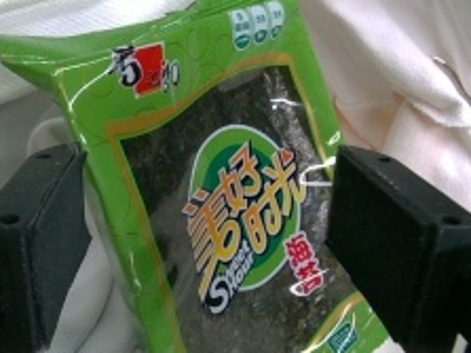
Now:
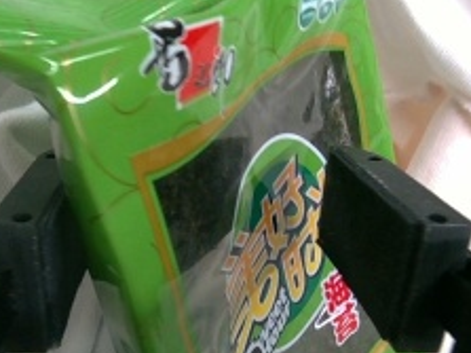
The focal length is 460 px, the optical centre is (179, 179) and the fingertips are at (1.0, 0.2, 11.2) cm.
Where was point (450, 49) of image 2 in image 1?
[398, 62]
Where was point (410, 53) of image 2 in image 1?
[370, 69]
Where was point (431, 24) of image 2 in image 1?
[380, 44]
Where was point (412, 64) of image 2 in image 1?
[374, 77]
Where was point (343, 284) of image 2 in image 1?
[305, 247]
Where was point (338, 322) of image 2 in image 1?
[302, 276]
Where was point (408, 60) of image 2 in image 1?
[370, 74]
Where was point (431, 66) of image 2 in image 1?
[385, 77]
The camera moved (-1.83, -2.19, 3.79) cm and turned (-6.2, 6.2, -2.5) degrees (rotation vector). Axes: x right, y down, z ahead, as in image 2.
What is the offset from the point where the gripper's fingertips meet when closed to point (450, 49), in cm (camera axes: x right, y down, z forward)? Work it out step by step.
In image 1: (398, 62)
Lens distortion: small
Corrected for the turn = (398, 62) rotated by (6.2, -6.2, 2.5) degrees = (351, 23)
Disparity in x = 351 - 450 = -99 px
Pixels from centre = 351 - 179 = 172 px
Depth = (focal length * move right - pixels from centre * move ahead) / disparity = (460 * (-1.83) - 172 * 3.79) / (-99) = (-841.8 - 651.88) / (-99) = -1493.68 / (-99) = 15.1 cm
Right of the camera = (x - centre x) * depth / focal length = (450 - 179) * 15.1 / 460 = 8.9 cm
Down from the camera = (y - centre y) * depth / focal length = (49 - 179) * 15.1 / 460 = -4.3 cm
Offset = (right, down, depth) - fingertips = (8.9, -4.3, 15.1) - (1.0, 0.2, 11.2) = (7.9, -4.5, 3.9) cm
Would closing now pinch that exact spot? no
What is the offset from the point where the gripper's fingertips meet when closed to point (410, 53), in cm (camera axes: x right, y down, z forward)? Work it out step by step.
In image 1: (370, 69)
Lens distortion: small
Corrected for the turn = (370, 69) rotated by (6.2, -6.2, 2.5) degrees = (324, 28)
Disparity in x = 324 - 410 = -86 px
Pixels from centre = 324 - 179 = 145 px
Depth = (focal length * move right - pixels from centre * move ahead) / disparity = (460 * (-1.83) - 145 * 3.79) / (-86) = (-841.8 - 549.55) / (-86) = -1391.35 / (-86) = 16.2 cm
Right of the camera = (x - centre x) * depth / focal length = (410 - 179) * 16.2 / 460 = 8.1 cm
Down from the camera = (y - centre y) * depth / focal length = (53 - 179) * 16.2 / 460 = -4.4 cm
Offset = (right, down, depth) - fingertips = (8.1, -4.4, 16.2) - (1.0, 0.2, 11.2) = (7.1, -4.6, 5.0) cm
Would closing now pinch that exact spot? no
